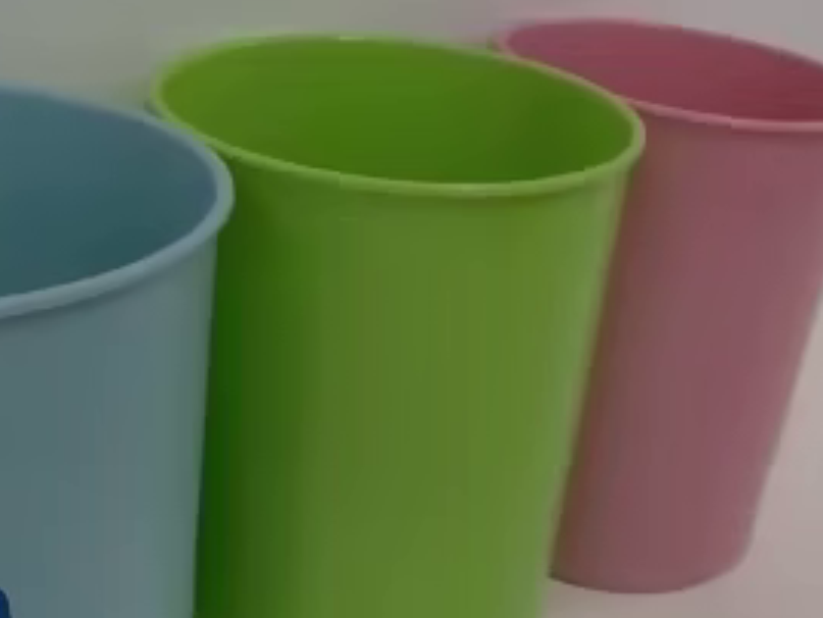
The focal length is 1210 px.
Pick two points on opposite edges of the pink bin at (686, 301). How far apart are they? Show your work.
Actual span ~ 25.2 cm
Opposite edges: (683, 28), (741, 554)
Apparent span = sqrt((741 - 683)**2 + (554 - 28)**2) = 529 px
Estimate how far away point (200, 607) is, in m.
0.42
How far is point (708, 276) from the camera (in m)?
0.47
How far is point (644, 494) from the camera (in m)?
0.51
